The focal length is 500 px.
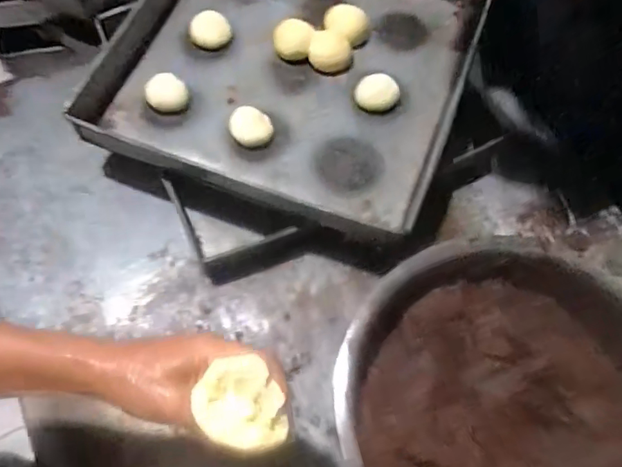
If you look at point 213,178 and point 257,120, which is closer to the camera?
point 213,178

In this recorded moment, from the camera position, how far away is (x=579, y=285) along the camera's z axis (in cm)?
55.7

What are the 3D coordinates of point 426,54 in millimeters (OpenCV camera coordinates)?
(173, -268, 790)

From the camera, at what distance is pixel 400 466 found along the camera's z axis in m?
0.480

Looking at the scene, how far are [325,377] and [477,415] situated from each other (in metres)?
0.188

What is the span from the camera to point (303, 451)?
0.579 metres

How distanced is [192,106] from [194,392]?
0.471 metres

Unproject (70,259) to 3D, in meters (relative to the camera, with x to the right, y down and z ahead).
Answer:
(-0.329, 0.035, 0.669)

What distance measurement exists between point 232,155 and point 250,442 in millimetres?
425

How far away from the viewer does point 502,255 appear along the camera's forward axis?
0.573 m

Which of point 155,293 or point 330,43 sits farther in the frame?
point 330,43

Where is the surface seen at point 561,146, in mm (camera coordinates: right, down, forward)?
(376, -130, 794)

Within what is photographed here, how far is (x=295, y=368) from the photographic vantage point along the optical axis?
0.625m

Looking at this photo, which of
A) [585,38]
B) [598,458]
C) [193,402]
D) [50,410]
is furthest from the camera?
[585,38]

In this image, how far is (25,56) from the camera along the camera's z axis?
115.4 centimetres

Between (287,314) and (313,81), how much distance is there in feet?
1.135

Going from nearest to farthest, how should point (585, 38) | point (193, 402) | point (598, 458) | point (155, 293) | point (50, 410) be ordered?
point (193, 402)
point (598, 458)
point (50, 410)
point (155, 293)
point (585, 38)

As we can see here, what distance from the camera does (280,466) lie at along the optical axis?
570 mm

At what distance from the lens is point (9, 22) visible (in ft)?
3.487

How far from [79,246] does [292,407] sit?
1.195ft

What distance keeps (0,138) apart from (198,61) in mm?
325

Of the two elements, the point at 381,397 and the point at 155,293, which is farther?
the point at 155,293

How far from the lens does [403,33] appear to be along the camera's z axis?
2.574 feet
